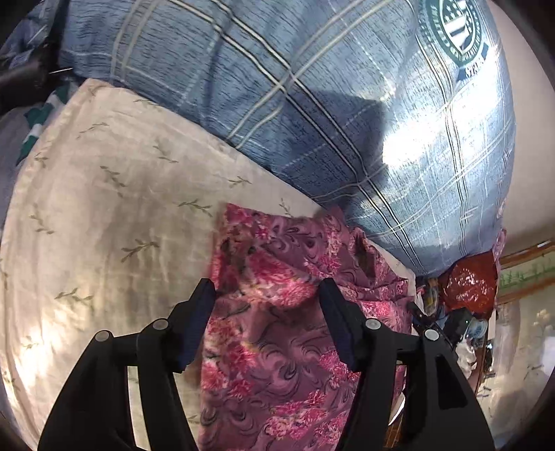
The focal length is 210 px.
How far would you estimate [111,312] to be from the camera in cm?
9.4

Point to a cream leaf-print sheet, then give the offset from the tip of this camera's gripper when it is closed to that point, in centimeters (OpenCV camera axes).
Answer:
(104,215), offset (-10.4, -4.3, -2.3)

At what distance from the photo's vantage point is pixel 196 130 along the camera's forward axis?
173 millimetres

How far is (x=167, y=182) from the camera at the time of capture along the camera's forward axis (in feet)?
0.476

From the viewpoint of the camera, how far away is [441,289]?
1.689ft

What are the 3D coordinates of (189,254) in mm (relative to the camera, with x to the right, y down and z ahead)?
(-55, 18, 142)

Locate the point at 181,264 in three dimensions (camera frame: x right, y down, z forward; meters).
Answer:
(-0.058, 0.025, 0.136)

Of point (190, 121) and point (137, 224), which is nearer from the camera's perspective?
point (137, 224)

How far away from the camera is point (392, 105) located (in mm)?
153

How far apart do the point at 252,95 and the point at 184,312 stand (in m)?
0.158

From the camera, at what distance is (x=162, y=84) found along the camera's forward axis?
0.128m

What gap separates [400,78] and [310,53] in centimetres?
8.7

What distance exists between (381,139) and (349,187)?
0.075 m

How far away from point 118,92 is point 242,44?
0.113 meters

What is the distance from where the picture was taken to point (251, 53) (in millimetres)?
117

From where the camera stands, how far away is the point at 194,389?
10.8 centimetres

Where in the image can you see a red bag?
[468,281]

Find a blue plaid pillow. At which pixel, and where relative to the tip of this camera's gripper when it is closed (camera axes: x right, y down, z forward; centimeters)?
[312, 104], offset (3.8, -13.9, 2.7)

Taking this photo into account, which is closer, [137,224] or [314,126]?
[137,224]

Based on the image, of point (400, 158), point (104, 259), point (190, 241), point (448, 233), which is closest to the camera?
point (104, 259)
